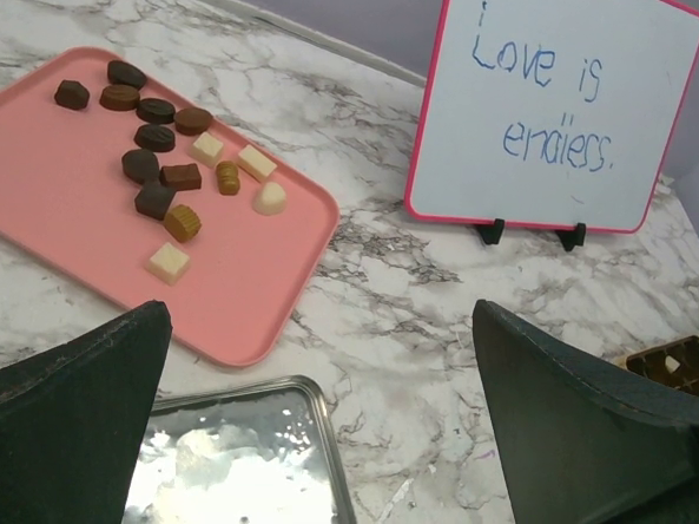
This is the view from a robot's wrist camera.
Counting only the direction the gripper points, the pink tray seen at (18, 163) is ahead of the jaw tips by 0.236 metres.
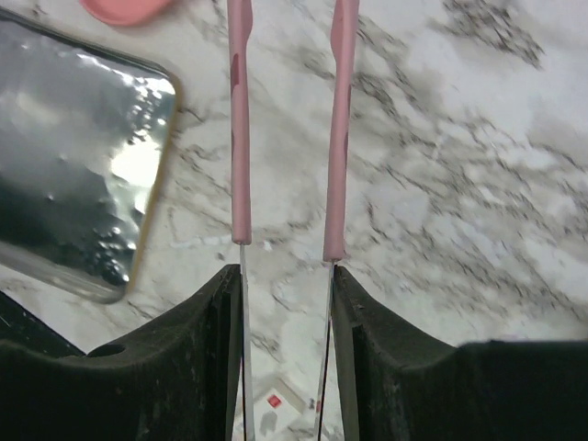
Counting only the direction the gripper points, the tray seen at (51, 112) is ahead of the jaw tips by 0.167 metres.
